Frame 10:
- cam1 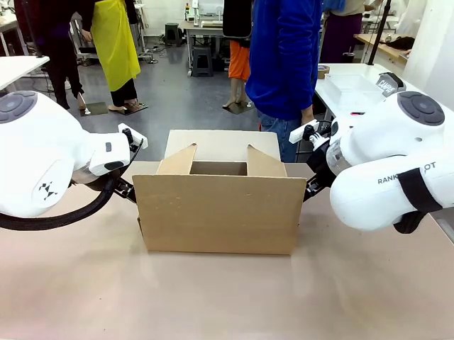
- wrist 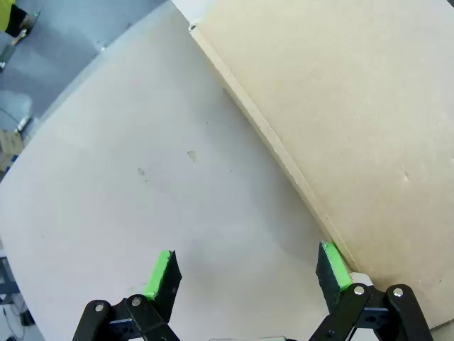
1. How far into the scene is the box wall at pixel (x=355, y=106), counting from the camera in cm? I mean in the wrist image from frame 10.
10.9
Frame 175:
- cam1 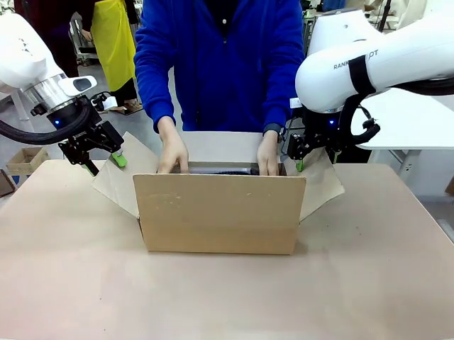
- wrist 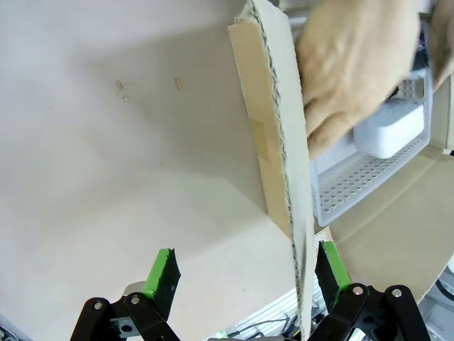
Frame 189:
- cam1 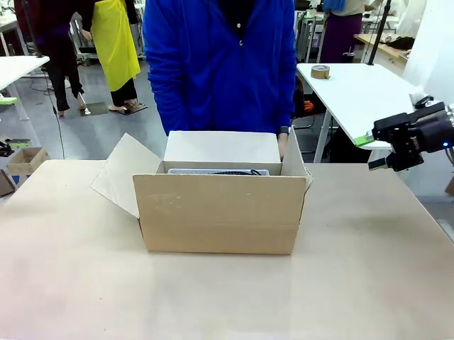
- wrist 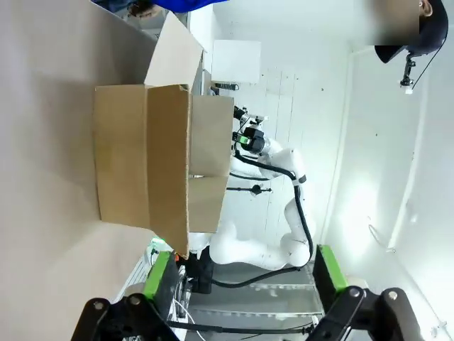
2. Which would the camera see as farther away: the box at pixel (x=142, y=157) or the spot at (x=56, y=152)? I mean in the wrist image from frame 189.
box at pixel (x=142, y=157)
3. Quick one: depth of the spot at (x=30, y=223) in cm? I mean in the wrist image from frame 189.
25.6
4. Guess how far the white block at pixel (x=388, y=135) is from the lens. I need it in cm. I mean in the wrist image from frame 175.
28.9
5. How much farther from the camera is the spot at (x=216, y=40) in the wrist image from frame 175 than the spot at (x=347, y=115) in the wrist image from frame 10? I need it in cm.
12.9
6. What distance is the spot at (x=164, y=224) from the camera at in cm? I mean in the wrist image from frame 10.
25.3
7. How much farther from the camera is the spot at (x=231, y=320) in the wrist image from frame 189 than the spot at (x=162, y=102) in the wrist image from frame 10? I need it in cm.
278.7
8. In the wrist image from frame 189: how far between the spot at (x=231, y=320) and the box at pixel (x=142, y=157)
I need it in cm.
331.4
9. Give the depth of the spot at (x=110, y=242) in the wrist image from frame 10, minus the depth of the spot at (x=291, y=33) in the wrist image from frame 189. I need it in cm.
-287.9
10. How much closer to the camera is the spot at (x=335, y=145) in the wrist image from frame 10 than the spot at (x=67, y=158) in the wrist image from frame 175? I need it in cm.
10.1
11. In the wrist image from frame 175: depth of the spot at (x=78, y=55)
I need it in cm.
19.2
